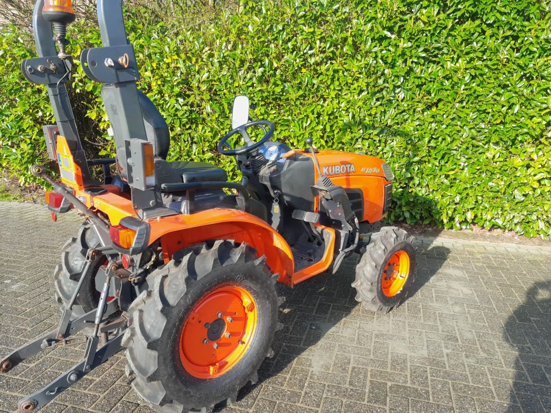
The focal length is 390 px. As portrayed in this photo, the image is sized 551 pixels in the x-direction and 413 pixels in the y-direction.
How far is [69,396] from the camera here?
232 cm

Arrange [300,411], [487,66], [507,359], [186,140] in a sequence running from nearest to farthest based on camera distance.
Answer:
[300,411] → [507,359] → [487,66] → [186,140]

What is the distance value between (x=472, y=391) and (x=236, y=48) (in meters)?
4.47

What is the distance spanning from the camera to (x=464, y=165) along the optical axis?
488 cm

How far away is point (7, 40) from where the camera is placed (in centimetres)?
552

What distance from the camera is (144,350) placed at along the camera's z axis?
1.95 m

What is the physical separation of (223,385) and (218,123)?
3.75 m

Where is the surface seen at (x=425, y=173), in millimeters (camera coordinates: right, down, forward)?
(1949, -432, 5004)

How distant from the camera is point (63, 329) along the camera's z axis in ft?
7.62

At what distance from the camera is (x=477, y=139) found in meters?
4.75

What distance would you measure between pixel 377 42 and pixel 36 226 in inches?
203

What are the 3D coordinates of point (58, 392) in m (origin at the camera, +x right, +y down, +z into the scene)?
(-1.06, 0.91, 1.89)

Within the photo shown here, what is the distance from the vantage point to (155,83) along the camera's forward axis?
5.11 metres

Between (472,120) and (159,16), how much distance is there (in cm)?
571

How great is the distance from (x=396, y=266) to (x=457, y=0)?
3207mm

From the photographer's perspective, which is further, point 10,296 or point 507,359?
point 10,296

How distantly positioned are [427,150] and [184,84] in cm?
329

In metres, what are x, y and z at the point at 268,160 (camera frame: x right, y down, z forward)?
(-0.06, -0.37, 3.12)

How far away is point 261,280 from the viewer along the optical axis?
7.50ft

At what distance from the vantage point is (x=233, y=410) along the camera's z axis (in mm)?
2229

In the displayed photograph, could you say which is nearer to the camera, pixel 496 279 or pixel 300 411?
pixel 300 411

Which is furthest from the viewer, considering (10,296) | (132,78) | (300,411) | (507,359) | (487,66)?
(487,66)

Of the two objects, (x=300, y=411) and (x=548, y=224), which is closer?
(x=300, y=411)
